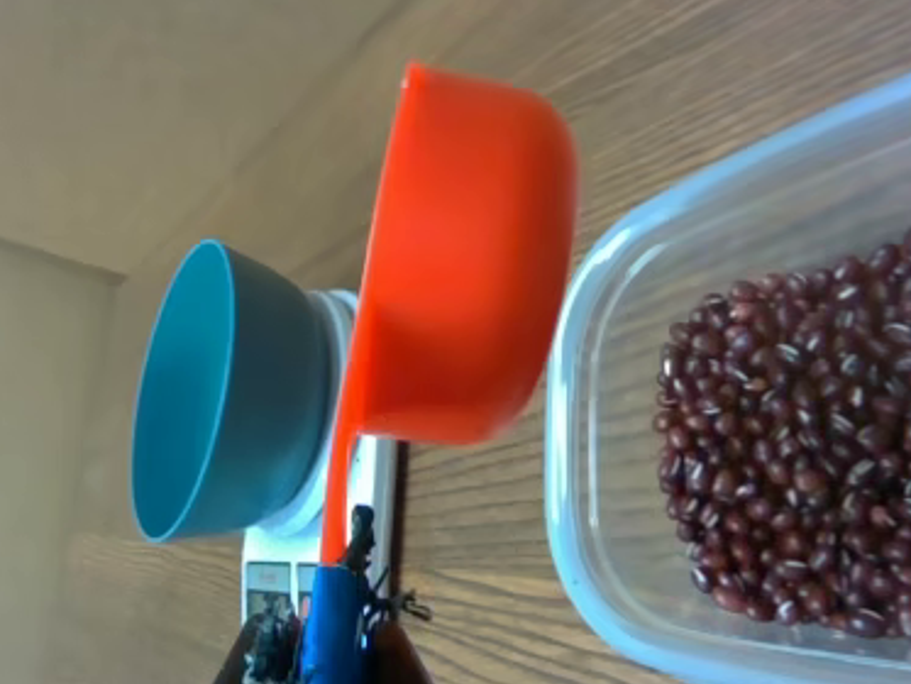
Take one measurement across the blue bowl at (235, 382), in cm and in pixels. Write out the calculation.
Physical span ≈ 13.5 cm
Edge pixels: (215, 530), (254, 261)
Apparent span = √((254 − 215)² + (530 − 261)²) = 272 px
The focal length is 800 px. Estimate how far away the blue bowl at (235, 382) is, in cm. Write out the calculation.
Depth = focal length × physical span ÷ apparent span = 800 × 13.5 ÷ 272 = 39.7 cm
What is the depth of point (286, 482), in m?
0.40
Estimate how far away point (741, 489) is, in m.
0.20
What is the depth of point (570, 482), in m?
0.21
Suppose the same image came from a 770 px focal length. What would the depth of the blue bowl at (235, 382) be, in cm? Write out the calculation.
Depth = focal length × physical span ÷ apparent span = 770 × 13.5 ÷ 272 = 38.2 cm
